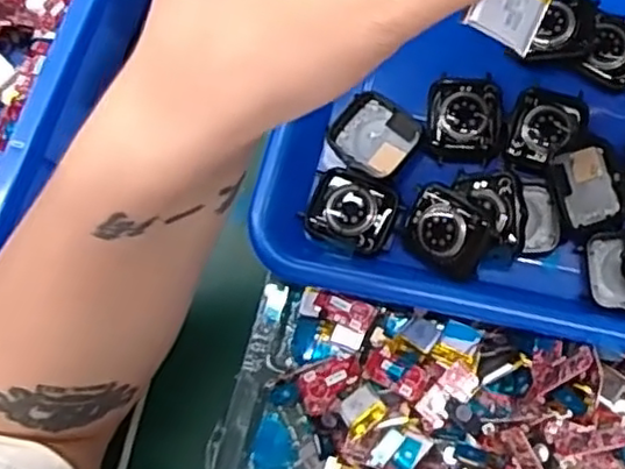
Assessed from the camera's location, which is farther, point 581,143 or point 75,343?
point 581,143

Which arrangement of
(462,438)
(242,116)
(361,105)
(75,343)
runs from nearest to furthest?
(242,116) < (75,343) < (462,438) < (361,105)

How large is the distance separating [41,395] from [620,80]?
28.3 centimetres

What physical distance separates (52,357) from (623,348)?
0.223 meters

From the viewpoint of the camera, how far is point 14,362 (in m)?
0.283

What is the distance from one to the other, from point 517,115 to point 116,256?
203 millimetres

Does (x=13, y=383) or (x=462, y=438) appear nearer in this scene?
(x=13, y=383)

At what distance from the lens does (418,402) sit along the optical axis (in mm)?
326

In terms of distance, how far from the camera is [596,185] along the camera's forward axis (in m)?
0.334

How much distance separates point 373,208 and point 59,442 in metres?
0.159

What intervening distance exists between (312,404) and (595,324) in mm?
136

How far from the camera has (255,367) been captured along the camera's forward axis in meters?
0.368

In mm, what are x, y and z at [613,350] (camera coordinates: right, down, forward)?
(132, 51, 308)

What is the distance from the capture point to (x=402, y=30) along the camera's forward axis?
5.93 inches

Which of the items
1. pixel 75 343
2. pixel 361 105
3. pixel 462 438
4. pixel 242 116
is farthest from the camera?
pixel 361 105

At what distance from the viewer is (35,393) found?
292 mm

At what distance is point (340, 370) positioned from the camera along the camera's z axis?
352mm

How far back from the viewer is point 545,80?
1.139ft

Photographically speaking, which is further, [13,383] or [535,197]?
[535,197]

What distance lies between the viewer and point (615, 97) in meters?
0.339

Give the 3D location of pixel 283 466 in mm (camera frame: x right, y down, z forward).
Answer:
(-10, 109, 369)

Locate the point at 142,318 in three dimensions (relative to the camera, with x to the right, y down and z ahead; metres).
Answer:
(-0.055, 0.028, 0.270)

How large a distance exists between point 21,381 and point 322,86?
7.10 inches
